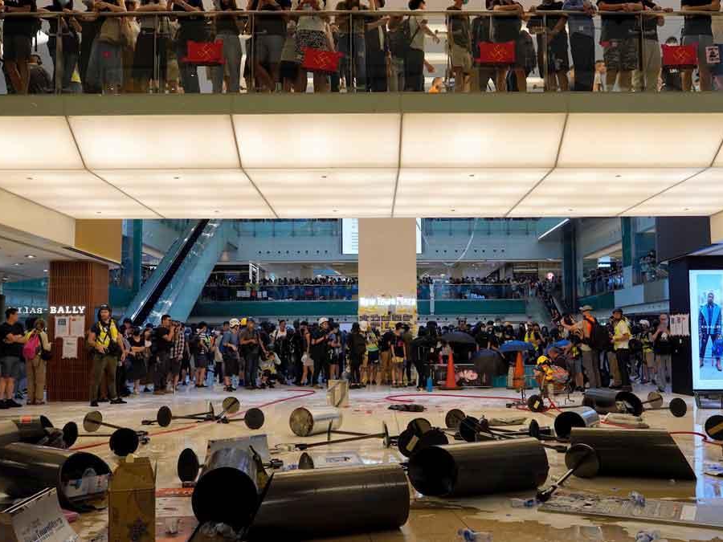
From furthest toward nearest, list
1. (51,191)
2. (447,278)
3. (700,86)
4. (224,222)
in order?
(447,278), (224,222), (51,191), (700,86)

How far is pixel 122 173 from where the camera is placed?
1096 centimetres

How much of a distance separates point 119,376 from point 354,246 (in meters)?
23.8

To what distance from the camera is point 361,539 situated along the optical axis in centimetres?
446

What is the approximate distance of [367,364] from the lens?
19.4 meters

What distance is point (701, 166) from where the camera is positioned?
34.0 ft

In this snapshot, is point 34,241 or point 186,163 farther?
point 34,241

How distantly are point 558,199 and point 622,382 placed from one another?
4.29 meters

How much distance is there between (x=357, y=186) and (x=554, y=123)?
367 cm

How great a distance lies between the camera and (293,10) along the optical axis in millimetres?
10129

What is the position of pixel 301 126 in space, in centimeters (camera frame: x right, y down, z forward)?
(-80, -193, 955)

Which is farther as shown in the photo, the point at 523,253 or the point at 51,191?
the point at 523,253

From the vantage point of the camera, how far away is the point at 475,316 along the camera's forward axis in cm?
3462

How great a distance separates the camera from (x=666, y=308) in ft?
83.6

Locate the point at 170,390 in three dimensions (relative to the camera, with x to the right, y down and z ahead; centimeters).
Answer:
(-453, 285, 1712)

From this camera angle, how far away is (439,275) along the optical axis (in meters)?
50.3

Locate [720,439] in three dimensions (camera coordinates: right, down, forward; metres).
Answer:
(3.75, 1.76, 7.33)

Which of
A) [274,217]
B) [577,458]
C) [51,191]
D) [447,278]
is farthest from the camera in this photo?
[447,278]

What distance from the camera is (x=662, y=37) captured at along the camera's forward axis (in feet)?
32.4

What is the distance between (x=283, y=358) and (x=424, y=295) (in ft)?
50.1

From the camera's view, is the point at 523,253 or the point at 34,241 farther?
the point at 523,253

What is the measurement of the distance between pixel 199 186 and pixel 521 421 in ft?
20.9

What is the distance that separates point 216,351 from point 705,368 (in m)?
11.9
